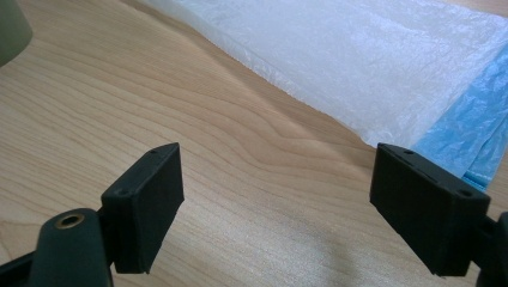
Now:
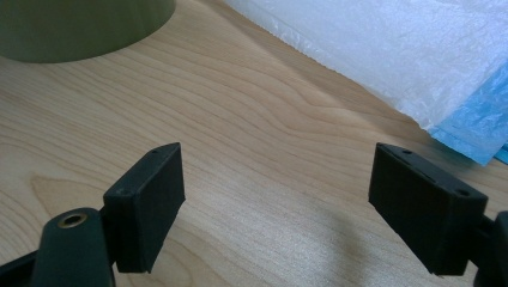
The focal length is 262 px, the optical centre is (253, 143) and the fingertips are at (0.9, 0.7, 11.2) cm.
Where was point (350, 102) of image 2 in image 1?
[321, 132]
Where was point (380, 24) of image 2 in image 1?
[351, 52]
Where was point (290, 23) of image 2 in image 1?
[262, 55]
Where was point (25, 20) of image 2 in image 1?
out of view
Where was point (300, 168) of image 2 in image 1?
[269, 203]
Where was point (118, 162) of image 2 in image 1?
[87, 202]
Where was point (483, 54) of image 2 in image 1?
[447, 80]
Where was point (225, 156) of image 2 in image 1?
[196, 193]
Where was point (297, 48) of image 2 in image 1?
[269, 80]
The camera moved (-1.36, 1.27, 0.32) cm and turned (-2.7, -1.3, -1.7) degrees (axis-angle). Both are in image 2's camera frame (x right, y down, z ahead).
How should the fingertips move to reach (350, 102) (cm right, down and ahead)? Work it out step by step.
Match in image 1: (321, 132)
Lens distortion: small
With the camera's turn undone = (321, 132) rotated by (2.7, 1.3, 1.7) degrees = (328, 122)
Shift in x = 328 - 350 = -22 px
Pixels from centre = 328 - 253 = 75 px
Depth = (focal length * move right - pixels from centre * move ahead) / shift = (262 * (-1.36) - 75 * 0.32) / (-22) = (-356.32 - 24) / (-22) = -380.32 / (-22) = 17.3 cm
Right of the camera = (x - centre x) * depth / focal length = (350 - 253) * 17.3 / 262 = 6.4 cm
Down from the camera = (y - centre y) * depth / focal length = (102 - 143) * 17.3 / 262 = -2.7 cm
From the fingertips = (right, down, depth) - fingertips = (6.4, -2.7, 17.3) - (0.9, 0.7, 11.2) = (5.5, -3.4, 6.1) cm
Would the fingertips close on that exact spot? no
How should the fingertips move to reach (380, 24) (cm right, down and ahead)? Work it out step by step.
Match in image 1: (351, 52)
Lens distortion: small
With the camera's turn undone = (351, 52) rotated by (2.7, 1.3, 1.7) degrees = (363, 40)
Shift in x = 363 - 380 = -17 px
Pixels from centre = 363 - 253 = 110 px
Depth = (focal length * move right - pixels from centre * move ahead) / shift = (262 * (-1.36) - 110 * 0.32) / (-17) = (-356.32 - 35.2) / (-17) = -391.52 / (-17) = 23.0 cm
Right of the camera ~ 11.3 cm
Down from the camera ~ -10.6 cm
From the fingertips = (right, down, depth) - fingertips = (11.3, -10.6, 23.0) - (0.9, 0.7, 11.2) = (10.4, -11.3, 11.8) cm
Would the fingertips close on that exact spot? no
